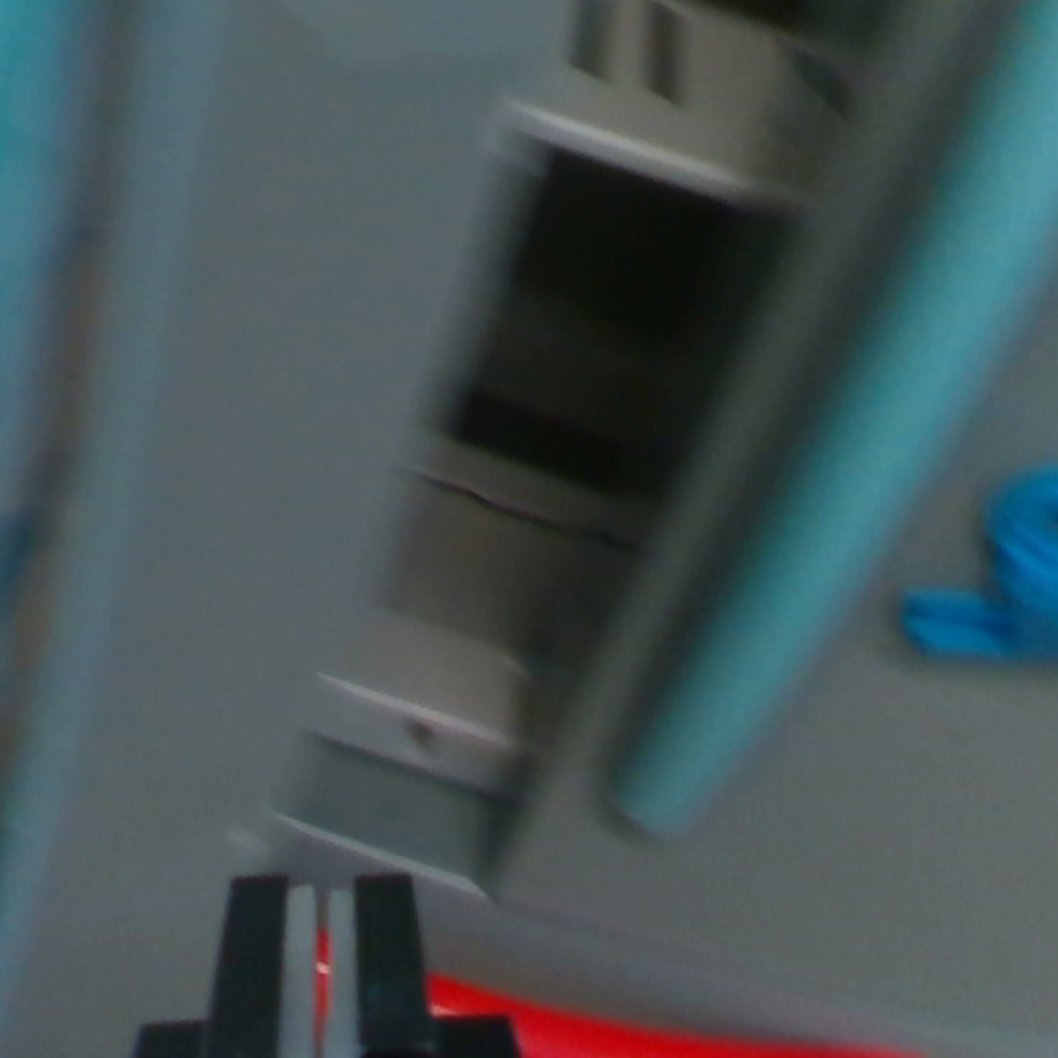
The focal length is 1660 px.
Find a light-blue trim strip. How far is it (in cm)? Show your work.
Location: (892, 375)
Edges: (890, 274), (1013, 335)
Apparent size = √((1013 − 890)² + (335 − 274)²) = 137 px
Physical size ≈ 2.2 cm
Depth = focal length × physical size ÷ apparent size = 1660 × 2.2 ÷ 137 = 26.7 cm
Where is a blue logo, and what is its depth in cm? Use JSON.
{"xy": [1042, 580], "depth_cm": 31.8}
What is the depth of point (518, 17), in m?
0.18
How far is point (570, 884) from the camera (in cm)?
39.7
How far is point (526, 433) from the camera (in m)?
0.56
